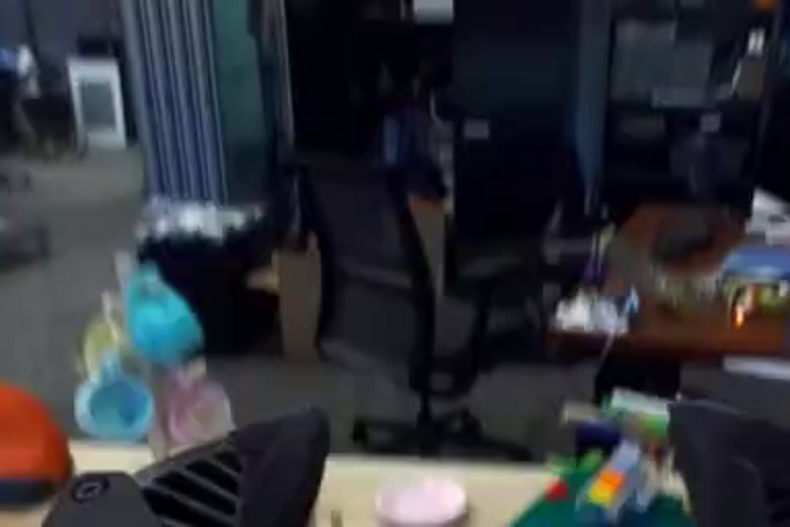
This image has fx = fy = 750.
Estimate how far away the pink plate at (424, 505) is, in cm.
64.8
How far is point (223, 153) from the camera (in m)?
4.015
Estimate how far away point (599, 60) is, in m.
3.507
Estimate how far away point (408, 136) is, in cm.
384.4
